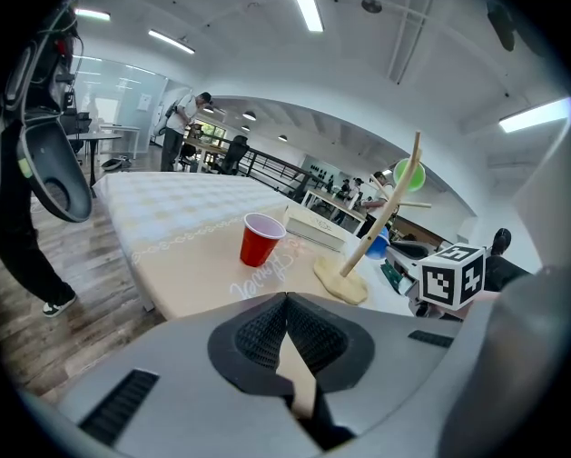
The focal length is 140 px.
1. Can you tell how far the red cup seen at (260, 238) is from the camera, in inches? Spell it out.
eight inches
2. For my depth test, please say which of the spot at (194, 256) and the spot at (276, 303) is the farther object.
the spot at (194, 256)
3. Checking: how far is the spot at (358, 114) from my camera right now, in inches? Spell it out.
seventy-eight inches
4. For this image, is the camera closer to the spot at (365, 271) or not, when compared with the spot at (312, 326)? True or false?
false
5. Is the separation between the spot at (231, 152) and the camera under 200 inches? True or false?
true
6. What is the depth value of the spot at (320, 165), in inches? Spell it out.
one hundred seventy-five inches
7. Please give distance of the red cup seen at (260, 238) from the spot at (194, 256). [inches] Spell it out.
four inches
